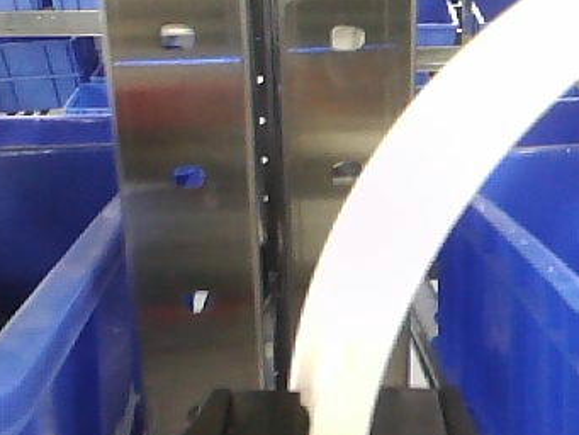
Which one is closer to the lens, the surface at [160, 90] or the pipe located at [387, 208], in this image? pipe located at [387, 208]
Report the depth value at the surface at [506, 109]. (in inches) 4.2
Tell me how far into the scene the surface at [168, 218] sits, measured from the camera. (in inches) 11.9
Length of the straight line joining the pipe located at [387, 208] and the surface at [235, 355], in inches? 9.2
What distance is the surface at [469, 430] from the camera at, in inches? 4.0
How far into the scene is the surface at [141, 303], counting from the camera, in inches? 12.4
How far is the surface at [24, 279] beyond the surface at [235, 355] as seen from the camera, in inches? 15.8
Checking: how far is the surface at [168, 218] from the surface at [24, 279], in inches? 18.7
